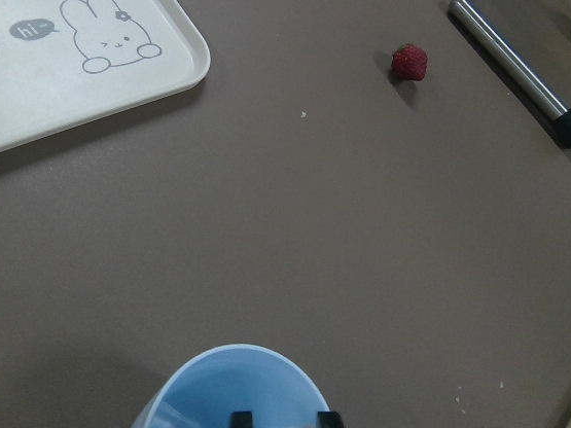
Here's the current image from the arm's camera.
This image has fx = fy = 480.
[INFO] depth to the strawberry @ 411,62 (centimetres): 42.5
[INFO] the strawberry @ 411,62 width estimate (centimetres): 3.0
